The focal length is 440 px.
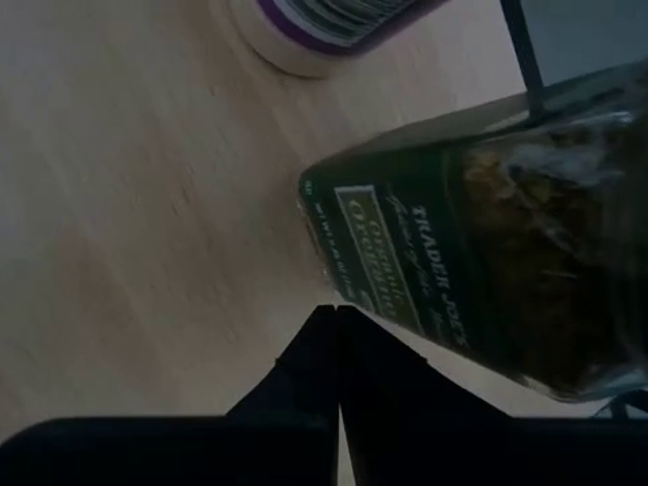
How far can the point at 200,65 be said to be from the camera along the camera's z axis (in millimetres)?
114

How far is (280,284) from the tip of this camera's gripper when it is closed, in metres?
0.026

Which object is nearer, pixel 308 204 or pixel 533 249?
pixel 533 249

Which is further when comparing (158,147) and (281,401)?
(158,147)

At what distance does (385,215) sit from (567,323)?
0.037m

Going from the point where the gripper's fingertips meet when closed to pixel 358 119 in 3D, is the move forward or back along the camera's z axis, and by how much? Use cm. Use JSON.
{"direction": "forward", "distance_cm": 2.4}

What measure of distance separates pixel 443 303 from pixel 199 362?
2.87 inches

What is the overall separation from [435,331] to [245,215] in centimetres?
6.1

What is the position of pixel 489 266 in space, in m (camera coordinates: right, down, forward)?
(0.026, 0.004, 0.071)

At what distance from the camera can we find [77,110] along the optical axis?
10.4cm

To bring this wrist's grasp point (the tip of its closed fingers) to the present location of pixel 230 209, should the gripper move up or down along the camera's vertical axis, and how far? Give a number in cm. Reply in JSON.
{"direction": "up", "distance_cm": 2.8}

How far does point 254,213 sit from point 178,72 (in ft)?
0.138

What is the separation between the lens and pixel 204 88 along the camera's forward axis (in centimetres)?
11.5

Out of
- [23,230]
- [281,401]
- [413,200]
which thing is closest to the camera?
[281,401]

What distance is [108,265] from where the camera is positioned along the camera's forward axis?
0.362ft

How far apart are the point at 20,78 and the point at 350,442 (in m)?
0.110

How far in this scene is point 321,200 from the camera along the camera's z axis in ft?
0.362

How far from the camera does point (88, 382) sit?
111 millimetres

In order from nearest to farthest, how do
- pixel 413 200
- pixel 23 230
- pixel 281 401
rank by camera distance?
pixel 281 401
pixel 413 200
pixel 23 230

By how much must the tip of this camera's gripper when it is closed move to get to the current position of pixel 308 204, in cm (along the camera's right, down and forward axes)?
(-0.7, -2.9, 0.9)

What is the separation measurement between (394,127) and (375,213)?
0.186 ft

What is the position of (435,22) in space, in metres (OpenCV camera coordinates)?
(0.035, -0.069, 0.139)

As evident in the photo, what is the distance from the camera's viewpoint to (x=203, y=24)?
113mm

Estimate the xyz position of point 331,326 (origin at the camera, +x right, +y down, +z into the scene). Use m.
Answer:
(0.001, 0.017, 0.089)

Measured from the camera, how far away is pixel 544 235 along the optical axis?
62 millimetres

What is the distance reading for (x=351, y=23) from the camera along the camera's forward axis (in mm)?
88
